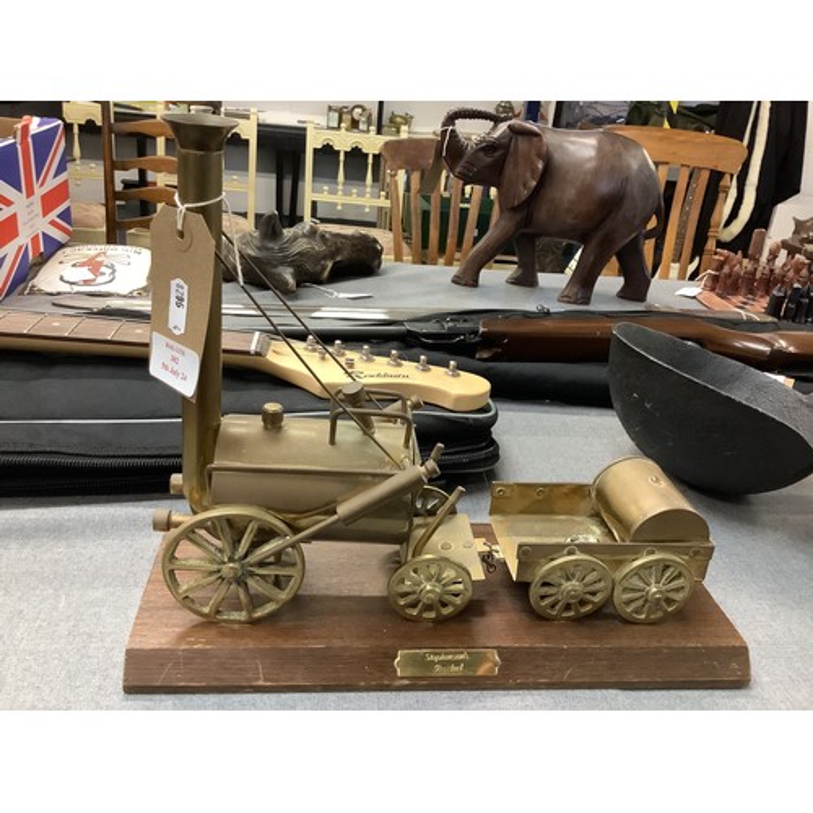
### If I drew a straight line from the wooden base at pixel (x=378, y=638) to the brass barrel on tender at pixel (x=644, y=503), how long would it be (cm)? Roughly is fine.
21 cm

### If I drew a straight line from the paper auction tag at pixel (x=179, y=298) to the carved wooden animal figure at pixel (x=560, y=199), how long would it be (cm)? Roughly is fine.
72 cm

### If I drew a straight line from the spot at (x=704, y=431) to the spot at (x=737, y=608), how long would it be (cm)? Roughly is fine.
15 cm

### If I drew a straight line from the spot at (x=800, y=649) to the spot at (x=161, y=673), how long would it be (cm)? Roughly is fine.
47 cm

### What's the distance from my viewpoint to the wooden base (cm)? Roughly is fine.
85 cm

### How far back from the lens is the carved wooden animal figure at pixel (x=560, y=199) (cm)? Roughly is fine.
142 cm

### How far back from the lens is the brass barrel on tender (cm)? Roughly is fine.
89 cm

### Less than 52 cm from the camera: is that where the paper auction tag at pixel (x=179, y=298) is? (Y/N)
N

